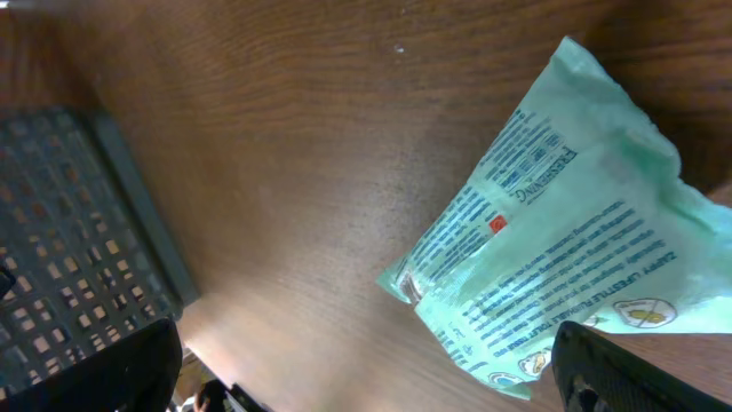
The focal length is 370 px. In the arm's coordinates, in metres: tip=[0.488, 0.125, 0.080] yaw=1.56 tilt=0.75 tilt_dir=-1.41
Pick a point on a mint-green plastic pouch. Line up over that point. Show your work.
Mint-green plastic pouch: at (575, 236)
Going straight down, the gripper lands at: (457, 255)
Gap right in the picture: about 0.031 m
Gap up in the picture: about 0.022 m
Picture right, in the arm's axes = (cos(yaw), sin(yaw)) = (cos(1.56), sin(1.56)) = (0.011, 1.000)
Picture up, in the arm's axes = (-sin(yaw), cos(yaw)) = (-1.000, 0.011)
Move = gap right * picture right + gap up * picture up = 0.031 * (0.011, 1.000) + 0.022 * (-1.000, 0.011) = (-0.022, 0.031) m
New position = tip + move = (0.488, 0.125) + (-0.022, 0.031) = (0.466, 0.156) m
Length of the move = sqrt((-0.022)^2 + 0.031^2) = 0.038 m
Lined up already (within 0.02 m)? 0.038 >= 0.02, so no
